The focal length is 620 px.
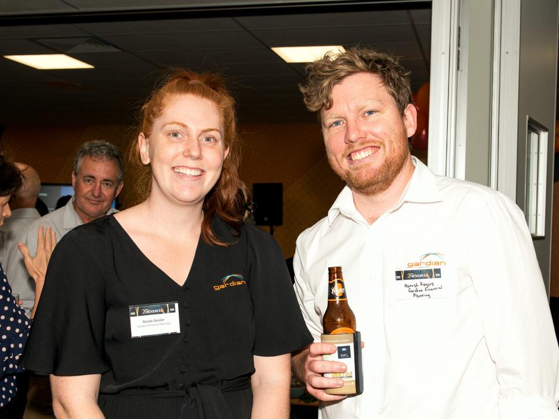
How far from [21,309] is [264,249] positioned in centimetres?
108

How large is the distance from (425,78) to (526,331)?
6249mm

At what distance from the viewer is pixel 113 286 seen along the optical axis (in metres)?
1.45

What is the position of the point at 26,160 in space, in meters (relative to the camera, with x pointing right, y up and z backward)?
(-5.18, 1.01, -12.59)

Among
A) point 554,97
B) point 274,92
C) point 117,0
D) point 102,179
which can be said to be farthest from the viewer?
point 274,92

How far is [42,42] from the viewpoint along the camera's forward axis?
238 inches

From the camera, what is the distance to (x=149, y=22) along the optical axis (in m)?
5.31

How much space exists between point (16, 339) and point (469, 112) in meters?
1.75

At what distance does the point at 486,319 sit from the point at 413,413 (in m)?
0.30

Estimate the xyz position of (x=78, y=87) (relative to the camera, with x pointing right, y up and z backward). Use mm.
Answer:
(-2705, 1640, -8273)

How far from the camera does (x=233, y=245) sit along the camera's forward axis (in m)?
1.63

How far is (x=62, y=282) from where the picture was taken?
1.42 m

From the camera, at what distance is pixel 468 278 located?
159cm

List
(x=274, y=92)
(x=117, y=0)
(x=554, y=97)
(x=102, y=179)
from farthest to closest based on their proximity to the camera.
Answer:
1. (x=274, y=92)
2. (x=117, y=0)
3. (x=102, y=179)
4. (x=554, y=97)

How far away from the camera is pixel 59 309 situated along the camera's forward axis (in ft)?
4.64

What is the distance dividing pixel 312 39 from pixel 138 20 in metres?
1.62

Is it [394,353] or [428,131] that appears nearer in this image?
[394,353]

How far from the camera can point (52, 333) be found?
4.62ft

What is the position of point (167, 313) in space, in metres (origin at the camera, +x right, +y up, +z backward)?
(-0.26, -0.25, -1.45)

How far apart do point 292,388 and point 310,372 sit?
5.03ft

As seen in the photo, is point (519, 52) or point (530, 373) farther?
point (519, 52)

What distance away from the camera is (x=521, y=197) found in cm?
212

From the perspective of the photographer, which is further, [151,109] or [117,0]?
[117,0]
